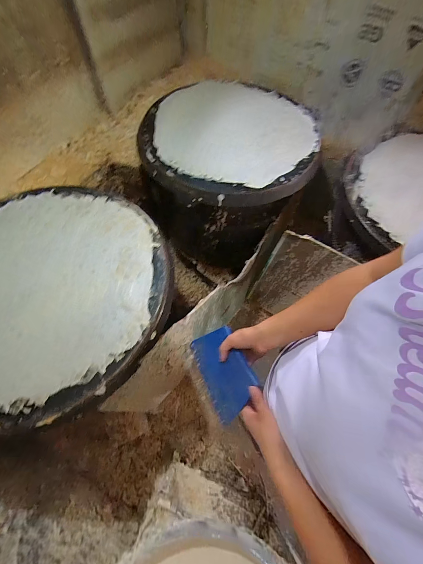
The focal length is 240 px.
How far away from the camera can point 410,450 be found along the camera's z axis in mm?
153

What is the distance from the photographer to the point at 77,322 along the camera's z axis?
1.745 ft

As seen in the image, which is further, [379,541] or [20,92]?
[20,92]

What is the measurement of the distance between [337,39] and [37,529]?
169.3cm

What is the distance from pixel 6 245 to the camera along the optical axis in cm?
60.1

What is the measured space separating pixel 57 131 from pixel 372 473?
1.160 metres

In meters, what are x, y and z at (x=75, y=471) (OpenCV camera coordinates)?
(-0.510, 0.708, 0.901)

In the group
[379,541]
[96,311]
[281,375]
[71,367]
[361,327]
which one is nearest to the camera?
[379,541]

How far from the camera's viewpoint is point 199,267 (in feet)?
3.827

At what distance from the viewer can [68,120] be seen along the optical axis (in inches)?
33.81

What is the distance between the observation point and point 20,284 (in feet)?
1.815

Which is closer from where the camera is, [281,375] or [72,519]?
[281,375]

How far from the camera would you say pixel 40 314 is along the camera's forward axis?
0.531 meters

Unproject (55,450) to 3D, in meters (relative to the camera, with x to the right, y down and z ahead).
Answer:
(-0.589, 0.637, 0.908)

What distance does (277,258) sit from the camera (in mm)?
907

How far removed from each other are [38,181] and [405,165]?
3.961ft

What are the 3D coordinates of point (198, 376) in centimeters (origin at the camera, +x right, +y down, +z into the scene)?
(-2.7, 19.7, 50.3)

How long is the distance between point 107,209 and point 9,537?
81.1cm

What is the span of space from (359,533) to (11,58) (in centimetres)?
117.9

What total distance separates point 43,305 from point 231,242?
675 millimetres

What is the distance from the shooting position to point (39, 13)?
72.7cm

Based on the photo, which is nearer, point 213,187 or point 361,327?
point 361,327

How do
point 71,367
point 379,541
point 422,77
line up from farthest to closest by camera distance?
1. point 422,77
2. point 71,367
3. point 379,541
